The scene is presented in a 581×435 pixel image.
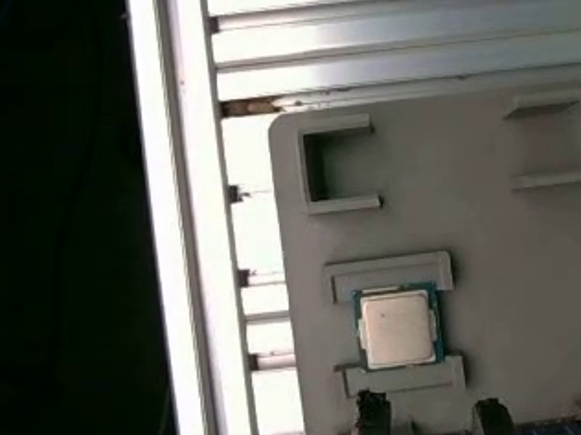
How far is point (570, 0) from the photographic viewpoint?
327 mm

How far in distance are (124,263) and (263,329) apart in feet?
2.984

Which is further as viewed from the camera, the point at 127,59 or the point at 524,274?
the point at 127,59

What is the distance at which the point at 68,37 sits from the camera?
48.05 inches

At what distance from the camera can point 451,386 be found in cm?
32.2

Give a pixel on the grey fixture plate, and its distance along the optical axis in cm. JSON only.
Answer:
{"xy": [535, 279], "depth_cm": 32.6}

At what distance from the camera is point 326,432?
0.339 m

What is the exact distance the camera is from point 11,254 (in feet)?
4.080

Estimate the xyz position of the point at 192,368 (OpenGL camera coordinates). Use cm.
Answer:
(-4.4, -7.0, -35.2)

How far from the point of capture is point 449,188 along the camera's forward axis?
33.0cm

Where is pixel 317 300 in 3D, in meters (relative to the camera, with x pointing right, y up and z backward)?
(0.013, -0.038, -0.337)

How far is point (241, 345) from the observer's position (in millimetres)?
351

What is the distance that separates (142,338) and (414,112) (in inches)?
38.21

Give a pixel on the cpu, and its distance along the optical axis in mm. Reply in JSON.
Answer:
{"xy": [392, 327], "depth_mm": 322}

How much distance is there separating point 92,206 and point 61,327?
20.2 centimetres

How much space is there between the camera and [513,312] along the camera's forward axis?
32.8 cm

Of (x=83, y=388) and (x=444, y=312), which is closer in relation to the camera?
(x=444, y=312)

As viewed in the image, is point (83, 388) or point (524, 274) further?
point (83, 388)

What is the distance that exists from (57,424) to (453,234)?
1.070 metres
